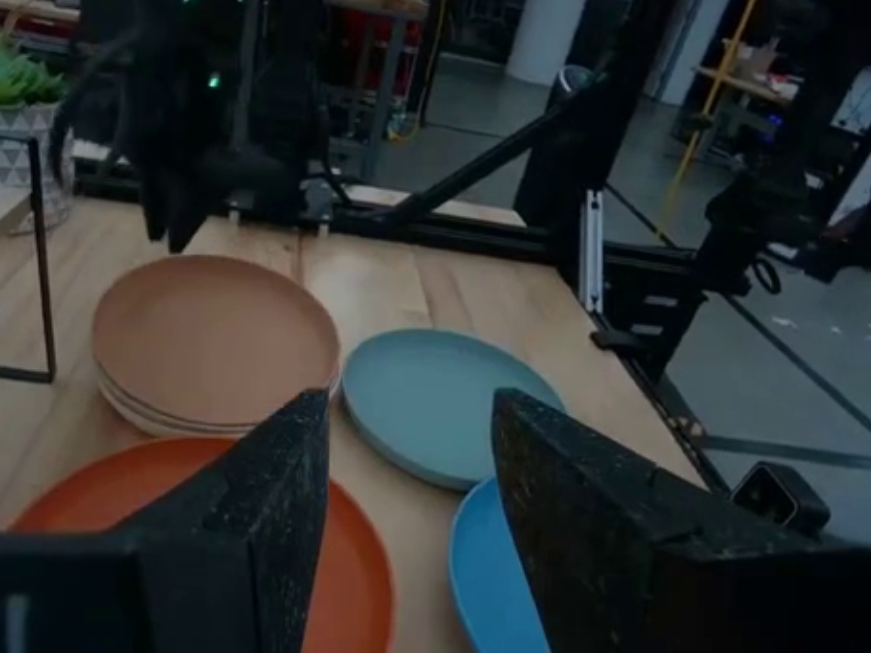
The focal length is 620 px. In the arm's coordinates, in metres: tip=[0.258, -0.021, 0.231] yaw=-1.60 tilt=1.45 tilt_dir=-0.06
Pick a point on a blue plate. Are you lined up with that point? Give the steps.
Blue plate: pixel (425, 376)
Where the gripper would land, going straight down: below the picture
Gap right in the picture ≈ 0.084 m
Gap up in the picture ≈ 0.368 m
Picture right, in the arm's axes = (cos(yaw), sin(yaw)) = (cos(-1.60), sin(-1.60)) = (-0.029, -1.000)
Picture up, in the arm's axes = (-sin(yaw), cos(yaw)) = (1.000, -0.029)
Move = gap right × picture right + gap up × picture up = 0.084 × (-0.029, -1.000) + 0.368 × (1.000, -0.029) = (0.366, -0.095) m
Target = tip + move = (0.258, -0.021) + (0.366, -0.095) = (0.624, -0.116) m
Distance to move = √(0.366² + (-0.095)²) = 0.378 m
Lined up (within 0.02 m)? 0.378 ≥ 0.02, so no
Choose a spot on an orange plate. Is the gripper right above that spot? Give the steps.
Orange plate: pixel (133, 477)
Where the gripper would land, going straight down: below the picture
Gap right in the picture ≈ -0.110 m
Gap up in the picture ≈ 0.193 m
Picture right, in the arm's axes = (cos(yaw), sin(yaw)) = (cos(-1.60), sin(-1.60)) = (-0.029, -1.000)
Picture up, in the arm's axes = (-sin(yaw), cos(yaw)) = (1.000, -0.029)
Move = gap right × picture right + gap up × picture up = -0.110 × (-0.029, -1.000) + 0.193 × (1.000, -0.029) = (0.196, 0.104) m
Target = tip + move = (0.258, -0.021) + (0.196, 0.104) = (0.454, 0.083) m
Distance to move = √(0.196² + 0.104²) = 0.222 m
Lined up (within 0.02 m)? 0.222 ≥ 0.02, so no
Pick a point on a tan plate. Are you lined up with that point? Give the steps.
Tan plate: pixel (188, 349)
Where the gripper would land, going straight down: below the picture
Gap right in the picture ≈ -0.111 m
Gap up in the picture ≈ 0.325 m
Picture right, in the arm's axes = (cos(yaw), sin(yaw)) = (cos(-1.60), sin(-1.60)) = (-0.029, -1.000)
Picture up, in the arm's axes = (-sin(yaw), cos(yaw)) = (1.000, -0.029)
Move = gap right × picture right + gap up × picture up = -0.111 × (-0.029, -1.000) + 0.325 × (1.000, -0.029) = (0.328, 0.102) m
Target = tip + move = (0.258, -0.021) + (0.328, 0.102) = (0.586, 0.081) m
Distance to move = √(0.328² + 0.102²) = 0.343 m
Lined up (within 0.02 m)? 0.343 ≥ 0.02, so no
